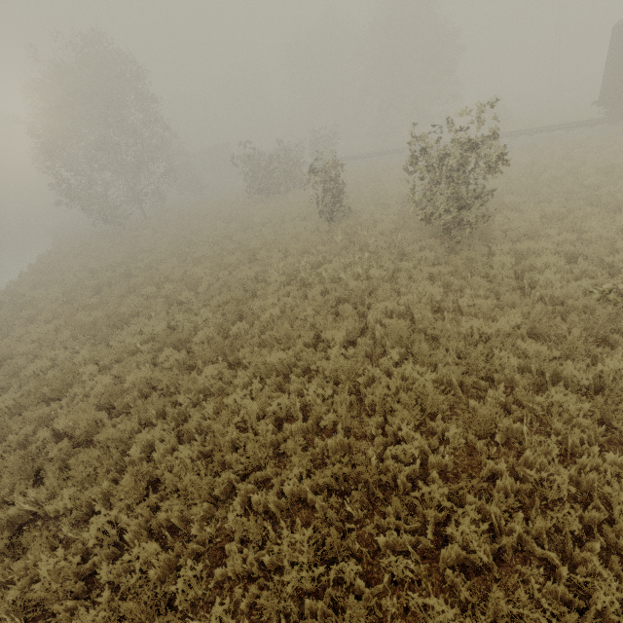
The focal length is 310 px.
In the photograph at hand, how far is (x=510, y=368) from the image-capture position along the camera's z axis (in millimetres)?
5504

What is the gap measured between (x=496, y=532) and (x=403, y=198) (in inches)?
651

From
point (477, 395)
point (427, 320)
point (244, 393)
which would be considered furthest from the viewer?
point (427, 320)

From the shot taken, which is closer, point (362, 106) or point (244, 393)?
point (244, 393)

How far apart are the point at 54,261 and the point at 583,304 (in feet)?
104

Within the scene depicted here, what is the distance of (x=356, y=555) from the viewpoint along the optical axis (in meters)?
4.03

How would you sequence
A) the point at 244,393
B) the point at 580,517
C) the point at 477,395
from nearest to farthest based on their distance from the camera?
the point at 580,517 → the point at 477,395 → the point at 244,393

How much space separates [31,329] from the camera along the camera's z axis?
483 inches

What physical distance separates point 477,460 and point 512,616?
1.75 m

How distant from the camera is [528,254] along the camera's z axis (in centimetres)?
895

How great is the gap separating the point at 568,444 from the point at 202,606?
17.4ft

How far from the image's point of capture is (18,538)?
5.25 meters

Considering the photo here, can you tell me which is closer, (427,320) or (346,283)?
(427,320)

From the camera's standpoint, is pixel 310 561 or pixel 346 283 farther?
pixel 346 283

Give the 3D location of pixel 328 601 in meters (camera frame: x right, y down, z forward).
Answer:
(0.20, 3.42, 3.68)

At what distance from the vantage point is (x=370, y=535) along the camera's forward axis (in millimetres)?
4180

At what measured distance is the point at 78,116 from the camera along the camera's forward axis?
85.1 feet

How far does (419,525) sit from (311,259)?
30.9 feet

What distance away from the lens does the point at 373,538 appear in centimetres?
414
